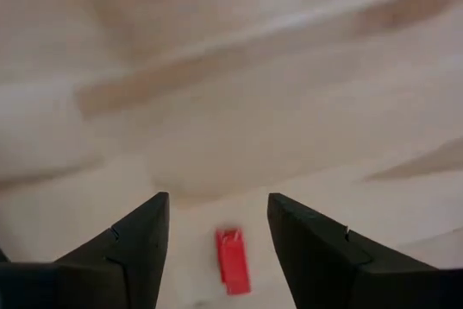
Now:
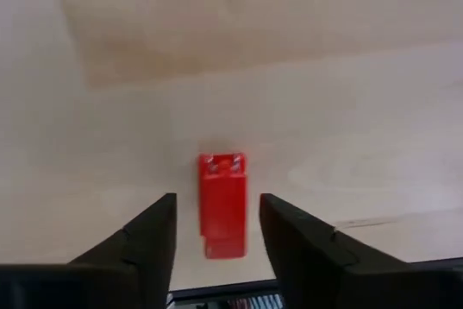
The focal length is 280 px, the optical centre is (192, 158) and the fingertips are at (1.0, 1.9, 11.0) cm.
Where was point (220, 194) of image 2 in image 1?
[230, 254]
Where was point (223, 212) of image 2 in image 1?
[234, 265]
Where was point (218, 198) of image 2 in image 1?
[229, 257]
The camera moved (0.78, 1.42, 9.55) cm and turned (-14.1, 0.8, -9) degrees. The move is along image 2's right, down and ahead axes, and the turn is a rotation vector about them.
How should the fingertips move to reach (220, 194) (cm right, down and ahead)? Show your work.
In image 1: (230, 254)
Lens distortion: small
Without the rotation = (230, 254) rotated by (14.1, -0.8, 9) degrees = (215, 186)
Disparity in y = 186 - 194 = -8 px, too small to triangulate
Depth by eye ≈ 11.7 cm
Right of the camera = (x - centre x) × depth / focal length = (220 - 192) × 11.7 / 280 = 1.2 cm
Down from the camera = (y - centre y) × depth / focal length = (194 - 158) × 11.7 / 280 = 1.5 cm
From the fingertips = (right, down, depth) - fingertips = (1.2, 1.5, 11.7) - (1.0, 1.9, 11.0) = (0.2, -0.4, 0.7) cm
Between the fingers? maybe
